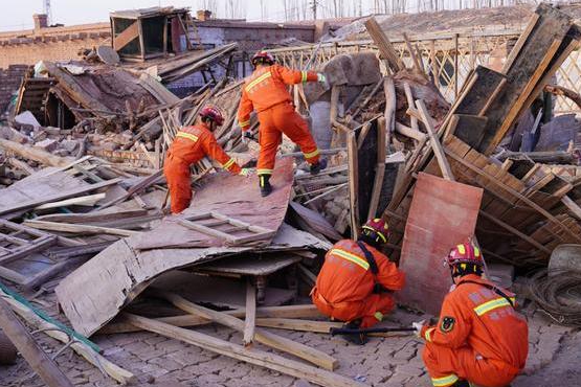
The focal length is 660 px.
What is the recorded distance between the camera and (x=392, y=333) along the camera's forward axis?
6.03 meters

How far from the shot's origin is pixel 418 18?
3322 cm

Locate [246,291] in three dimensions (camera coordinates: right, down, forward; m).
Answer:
(-0.43, 0.96, 6.48)

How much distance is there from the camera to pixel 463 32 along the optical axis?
67.8ft

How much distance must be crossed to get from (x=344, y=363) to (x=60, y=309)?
301cm

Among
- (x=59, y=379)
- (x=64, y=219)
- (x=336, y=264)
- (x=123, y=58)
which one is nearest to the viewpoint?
(x=59, y=379)

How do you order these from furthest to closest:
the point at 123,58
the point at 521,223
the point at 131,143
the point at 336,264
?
the point at 123,58 > the point at 131,143 > the point at 521,223 > the point at 336,264

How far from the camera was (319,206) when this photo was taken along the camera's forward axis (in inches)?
311

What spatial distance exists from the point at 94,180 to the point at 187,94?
1033 centimetres

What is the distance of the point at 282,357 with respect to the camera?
5.50m

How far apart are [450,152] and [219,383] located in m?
3.11

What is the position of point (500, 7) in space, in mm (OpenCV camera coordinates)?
(9827, -8679, 30500)

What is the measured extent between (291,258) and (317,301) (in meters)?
0.69

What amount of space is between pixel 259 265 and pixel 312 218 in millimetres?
1195

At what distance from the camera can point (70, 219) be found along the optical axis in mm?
8548

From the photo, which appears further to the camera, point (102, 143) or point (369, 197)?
point (102, 143)

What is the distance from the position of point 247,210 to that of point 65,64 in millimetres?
13439

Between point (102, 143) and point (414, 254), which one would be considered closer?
point (414, 254)

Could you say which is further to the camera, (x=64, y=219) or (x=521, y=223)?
(x=64, y=219)

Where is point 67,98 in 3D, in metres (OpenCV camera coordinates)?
(-5.82, -2.47, 17.24)

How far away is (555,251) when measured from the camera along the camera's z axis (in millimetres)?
6844

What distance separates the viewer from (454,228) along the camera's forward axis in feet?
20.4

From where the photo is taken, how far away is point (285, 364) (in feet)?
17.5
